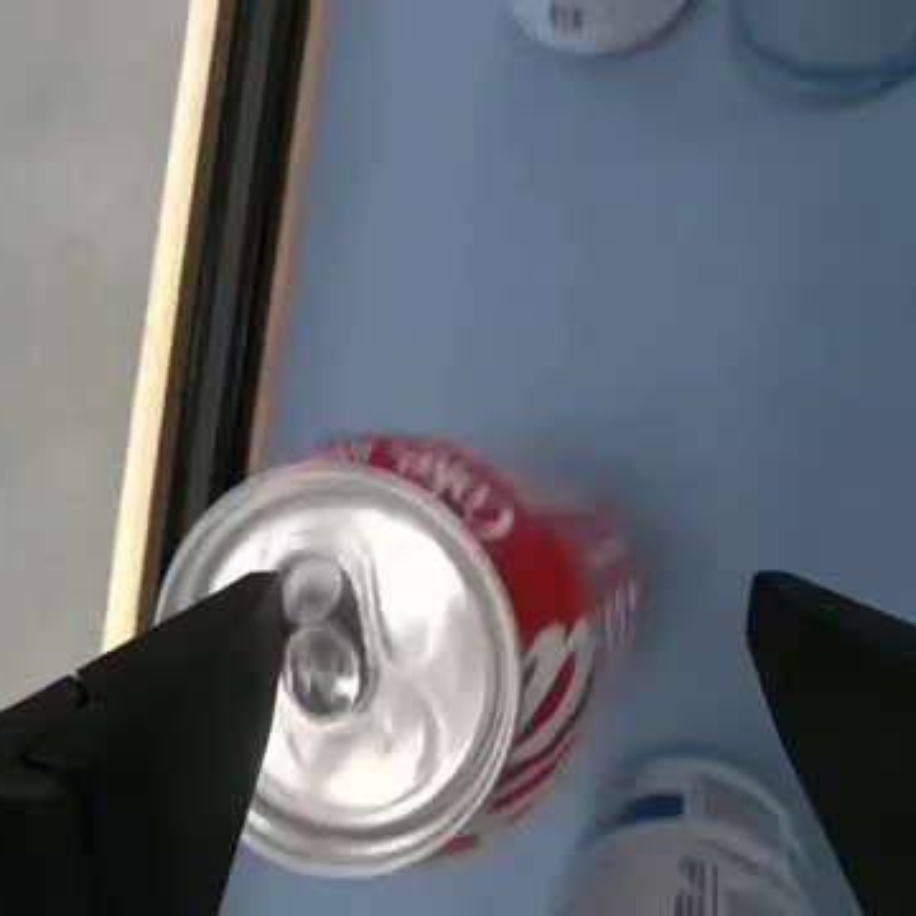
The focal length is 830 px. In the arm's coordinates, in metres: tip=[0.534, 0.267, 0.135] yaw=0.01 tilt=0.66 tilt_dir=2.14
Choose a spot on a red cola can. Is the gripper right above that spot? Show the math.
Red cola can: pixel (380, 647)
Spot straight below the gripper: (515, 604)
Offset right in the image ≈ -0.010 m
Offset up in the image ≈ -0.005 m
Image right, in the arm's axes = (cos(yaw), sin(yaw)) = (cos(0.01), sin(0.01)) = (1.000, 0.010)
Image up, in the arm's axes = (-sin(yaw), cos(yaw)) = (-0.010, 1.000)
Move = offset right × image right + offset up × image up = -0.010 × (1.000, 0.010) + (-0.005) × (-0.010, 1.000) = (-0.010, -0.005) m
New position = tip + move = (0.534, 0.267) + (-0.010, -0.005) = (0.524, 0.262) m
Length of the move = √((-0.010)² + (-0.005)²) = 0.011 m
Lined up (within 0.02 m)? 0.011 < 0.02, so yes
